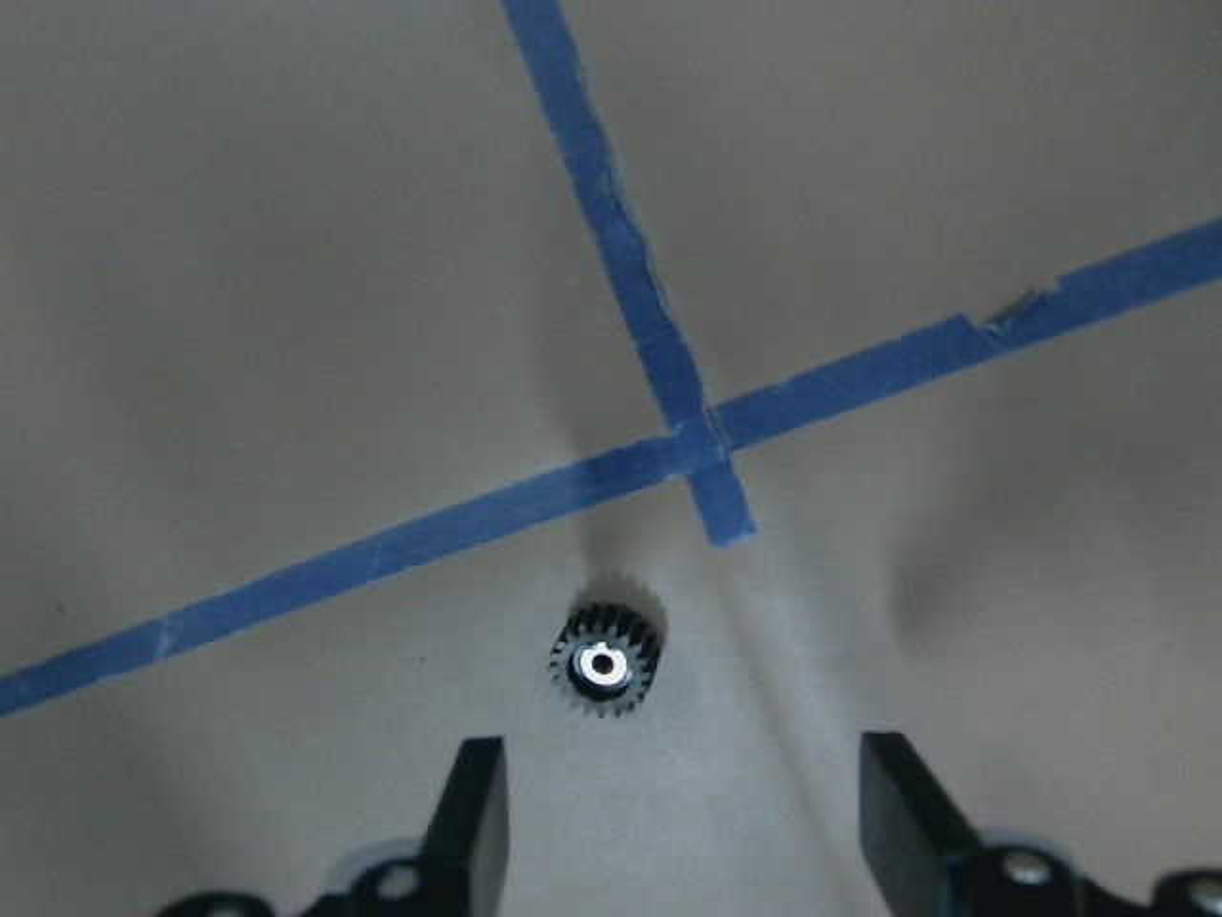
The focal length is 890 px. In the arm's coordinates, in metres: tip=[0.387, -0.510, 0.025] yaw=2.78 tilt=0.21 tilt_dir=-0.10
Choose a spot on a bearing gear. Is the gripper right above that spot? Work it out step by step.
Bearing gear: pixel (604, 654)
Spot straight below the gripper: (700, 708)
Error right in the picture ≈ -0.019 m
Error up in the picture ≈ 0.012 m
Picture right, in the arm's axes = (cos(yaw), sin(yaw)) = (cos(2.78), sin(2.78)) = (-0.935, 0.354)
Picture up, in the arm's axes = (-sin(yaw), cos(yaw)) = (-0.354, -0.935)
Move = error right × picture right + error up × picture up = -0.019 × (-0.935, 0.354) + 0.012 × (-0.354, -0.935) = (0.014, -0.018) m
New position = tip + move = (0.387, -0.510) + (0.014, -0.018) = (0.401, -0.528) m
Length of the move = √(0.014² + (-0.018)²) = 0.023 m
Lined up (within 0.02 m)? 0.023 ≥ 0.02, so no
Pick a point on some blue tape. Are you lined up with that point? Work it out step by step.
Blue tape: pixel (722, 520)
Spot straight below the gripper: (700, 708)
Error right in the picture ≈ 0.006 m
Error up in the picture ≈ 0.042 m
Picture right, in the arm's axes = (cos(yaw), sin(yaw)) = (cos(2.78), sin(2.78)) = (-0.935, 0.354)
Picture up, in the arm's axes = (-sin(yaw), cos(yaw)) = (-0.354, -0.935)
Move = error right × picture right + error up × picture up = 0.006 × (-0.935, 0.354) + 0.042 × (-0.354, -0.935) = (-0.020, -0.037) m
New position = tip + move = (0.387, -0.510) + (-0.020, -0.037) = (0.367, -0.547) m
Length of the move = √((-0.020)² + (-0.037)²) = 0.042 m
Lined up (within 0.02 m)? 0.042 ≥ 0.02, so no
